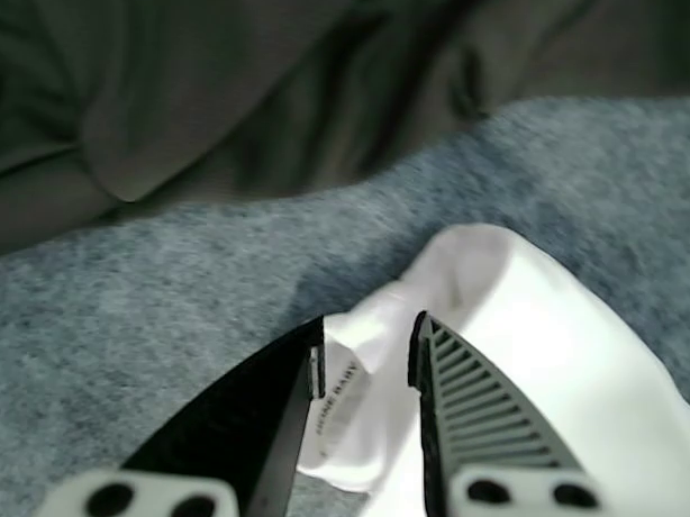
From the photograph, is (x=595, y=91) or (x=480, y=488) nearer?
(x=480, y=488)

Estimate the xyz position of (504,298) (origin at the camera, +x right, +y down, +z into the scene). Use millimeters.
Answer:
(43, 11, 138)

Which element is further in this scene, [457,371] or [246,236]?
[246,236]

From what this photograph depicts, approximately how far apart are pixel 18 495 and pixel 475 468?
16.8cm

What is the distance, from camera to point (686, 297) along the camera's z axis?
0.165 metres

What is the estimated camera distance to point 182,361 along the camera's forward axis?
0.527ft

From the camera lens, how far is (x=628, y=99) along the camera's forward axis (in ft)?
0.468

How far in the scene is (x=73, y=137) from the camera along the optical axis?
128 millimetres

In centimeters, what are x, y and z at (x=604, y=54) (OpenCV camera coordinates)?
(6.6, -5.2, 13.2)

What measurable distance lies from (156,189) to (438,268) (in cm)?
8.2

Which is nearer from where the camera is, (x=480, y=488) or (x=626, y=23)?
(x=480, y=488)

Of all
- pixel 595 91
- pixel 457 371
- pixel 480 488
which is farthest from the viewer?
pixel 595 91

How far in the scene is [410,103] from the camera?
0.428 feet

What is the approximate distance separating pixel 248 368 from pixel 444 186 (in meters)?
0.080

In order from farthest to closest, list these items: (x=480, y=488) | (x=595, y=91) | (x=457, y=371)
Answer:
1. (x=595, y=91)
2. (x=457, y=371)
3. (x=480, y=488)

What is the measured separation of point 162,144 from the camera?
12.8 cm

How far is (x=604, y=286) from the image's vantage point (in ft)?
0.532

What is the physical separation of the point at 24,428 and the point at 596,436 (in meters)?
0.181

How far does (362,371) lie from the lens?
0.154m

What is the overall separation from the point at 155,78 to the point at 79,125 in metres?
0.024

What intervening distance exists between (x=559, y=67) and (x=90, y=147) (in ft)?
0.398

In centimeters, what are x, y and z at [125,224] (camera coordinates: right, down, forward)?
(-6.3, -1.0, 14.5)

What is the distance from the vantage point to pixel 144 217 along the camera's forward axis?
145mm
